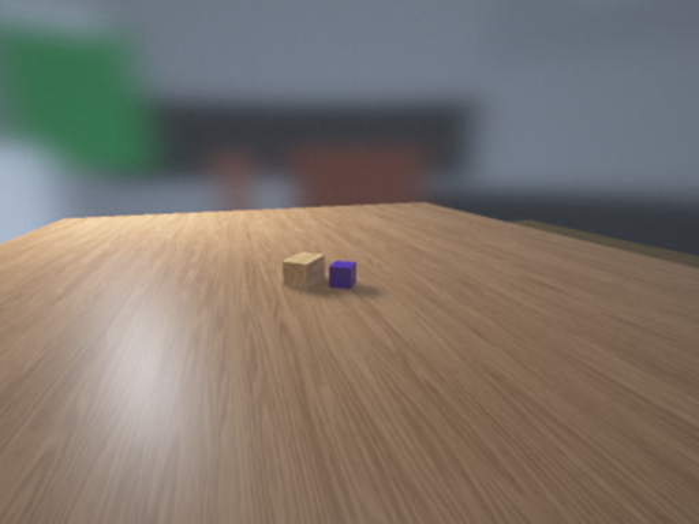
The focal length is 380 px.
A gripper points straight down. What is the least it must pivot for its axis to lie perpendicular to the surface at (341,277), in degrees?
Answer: 90
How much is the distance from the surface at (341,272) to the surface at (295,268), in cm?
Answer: 6
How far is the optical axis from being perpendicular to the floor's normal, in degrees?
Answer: 16
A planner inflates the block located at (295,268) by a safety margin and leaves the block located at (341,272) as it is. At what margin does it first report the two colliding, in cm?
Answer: 2
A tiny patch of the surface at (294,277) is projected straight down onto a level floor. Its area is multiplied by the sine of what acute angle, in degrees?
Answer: 0
